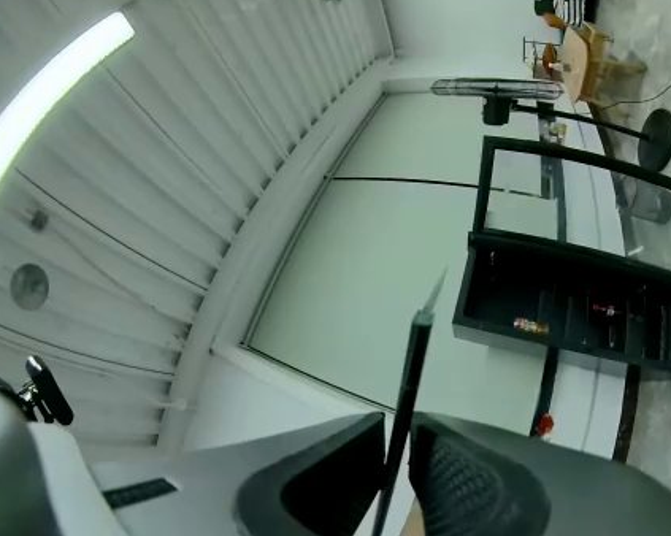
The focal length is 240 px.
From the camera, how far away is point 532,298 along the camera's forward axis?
82.4 cm

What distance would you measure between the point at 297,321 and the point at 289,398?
0.55 metres

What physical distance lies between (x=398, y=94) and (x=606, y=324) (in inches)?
122.65

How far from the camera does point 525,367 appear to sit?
0.90m

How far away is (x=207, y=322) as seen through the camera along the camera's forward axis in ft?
5.60

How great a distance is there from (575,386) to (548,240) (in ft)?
2.59

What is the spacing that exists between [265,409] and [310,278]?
92.4 cm

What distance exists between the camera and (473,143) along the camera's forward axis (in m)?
1.71

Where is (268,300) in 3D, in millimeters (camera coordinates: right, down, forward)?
(-520, 245, 1896)

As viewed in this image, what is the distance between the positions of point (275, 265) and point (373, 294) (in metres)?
0.89

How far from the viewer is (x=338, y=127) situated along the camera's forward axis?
7.418 ft

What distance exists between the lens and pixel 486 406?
3.045 feet

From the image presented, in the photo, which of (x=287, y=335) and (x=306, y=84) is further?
(x=306, y=84)

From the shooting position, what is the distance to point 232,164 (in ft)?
5.87

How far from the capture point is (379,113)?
2470 mm

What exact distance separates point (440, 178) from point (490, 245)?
1.13m

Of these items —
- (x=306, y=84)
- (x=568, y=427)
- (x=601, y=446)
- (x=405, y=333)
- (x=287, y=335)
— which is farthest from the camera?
(x=306, y=84)

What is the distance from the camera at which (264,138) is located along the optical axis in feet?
6.39

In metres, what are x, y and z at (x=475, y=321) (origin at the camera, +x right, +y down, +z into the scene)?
(0.460, 0.178, 0.695)

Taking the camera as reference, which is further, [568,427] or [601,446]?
[568,427]

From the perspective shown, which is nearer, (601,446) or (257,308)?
(601,446)

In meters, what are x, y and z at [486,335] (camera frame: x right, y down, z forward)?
(0.518, 0.237, 0.704)

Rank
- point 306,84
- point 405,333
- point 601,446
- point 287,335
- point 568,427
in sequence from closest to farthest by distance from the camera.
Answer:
point 601,446, point 568,427, point 405,333, point 287,335, point 306,84
